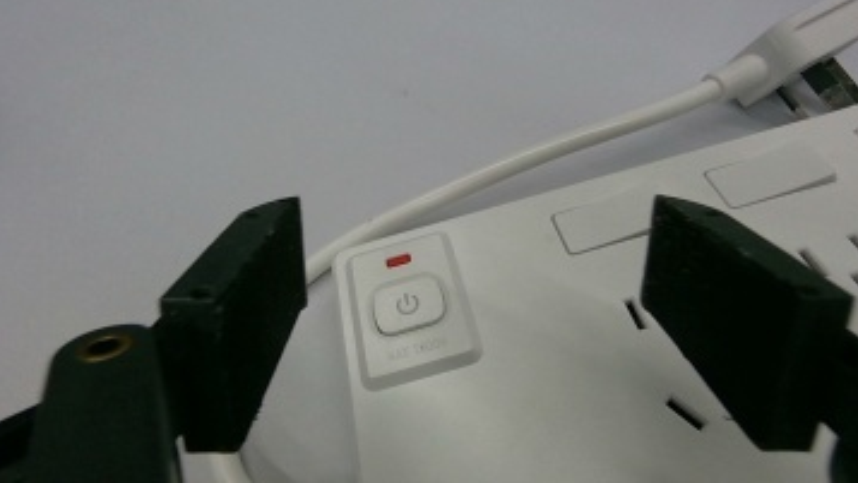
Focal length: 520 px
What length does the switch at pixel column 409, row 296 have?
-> 1.8 cm.
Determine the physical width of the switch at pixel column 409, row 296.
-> 1.2 cm.
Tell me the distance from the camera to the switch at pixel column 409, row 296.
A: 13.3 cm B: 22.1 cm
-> A
